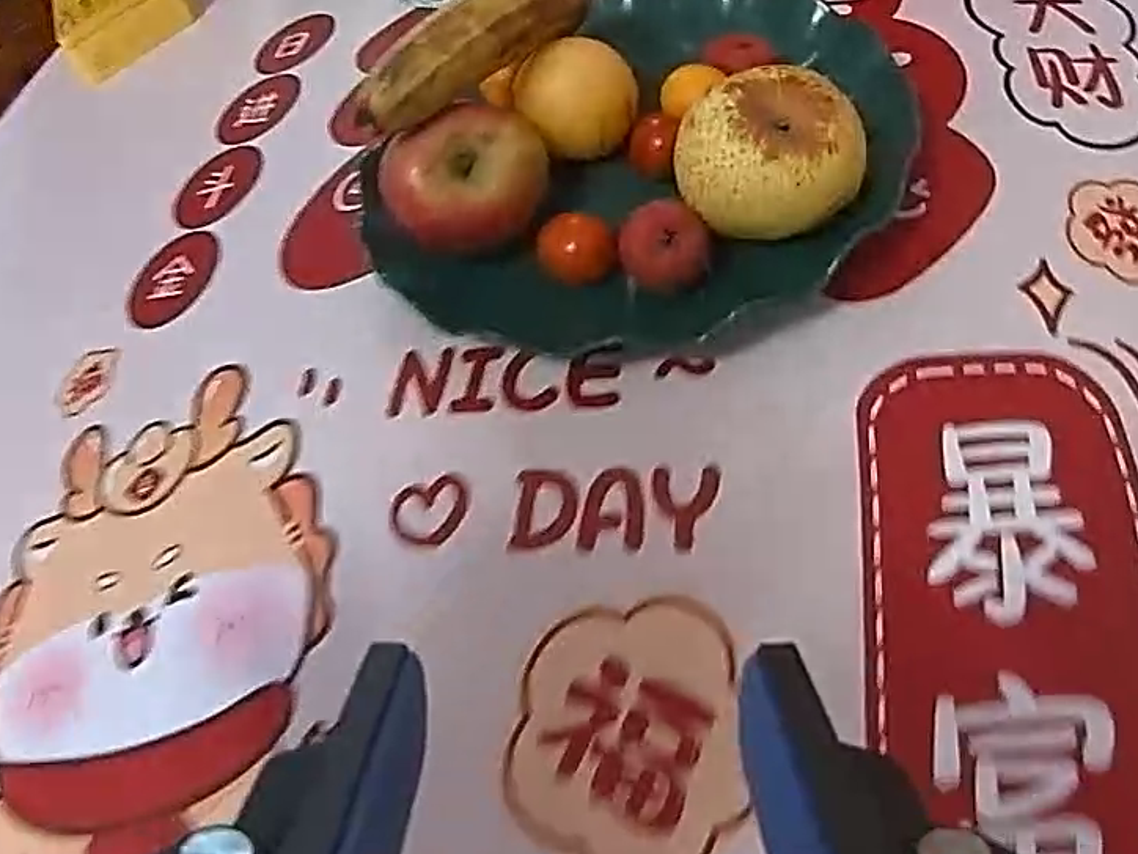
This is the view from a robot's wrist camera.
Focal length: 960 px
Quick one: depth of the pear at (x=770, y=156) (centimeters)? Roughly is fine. Somewhere near 32 centimeters.
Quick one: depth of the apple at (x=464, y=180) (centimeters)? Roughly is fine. Somewhere near 36 centimeters.
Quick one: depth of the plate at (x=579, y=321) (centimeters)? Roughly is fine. Somewhere near 35 centimeters.
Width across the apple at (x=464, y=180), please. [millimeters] About 67 millimeters across.
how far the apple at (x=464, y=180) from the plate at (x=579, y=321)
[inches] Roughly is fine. Straight line: 3 inches.
